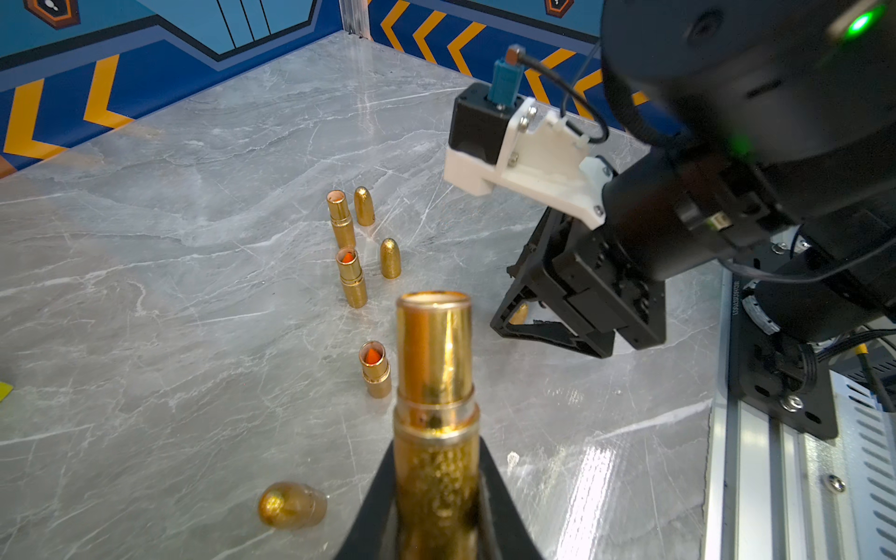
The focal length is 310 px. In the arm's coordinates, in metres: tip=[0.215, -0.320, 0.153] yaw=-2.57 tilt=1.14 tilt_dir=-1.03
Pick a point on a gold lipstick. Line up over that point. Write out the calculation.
Gold lipstick: at (433, 348)
Going straight down, the gripper lands at: (438, 451)
Gap right in the picture ≈ -0.004 m
Gap up in the picture ≈ 0.009 m
Picture right, in the arm's axes = (cos(yaw), sin(yaw)) = (cos(-2.57), sin(-2.57)) = (-0.841, -0.541)
Picture up, in the arm's axes = (-sin(yaw), cos(yaw)) = (0.541, -0.841)
Move = gap right × picture right + gap up × picture up = -0.004 × (-0.841, -0.541) + 0.009 × (0.541, -0.841) = (0.008, -0.005) m
New position = tip + move = (0.215, -0.320) + (0.008, -0.005) = (0.223, -0.325) m
Length of the move = √(0.008² + (-0.005)²) = 0.009 m
Lined up before moving (within 0.02 m)? 0.009 < 0.02, so yes
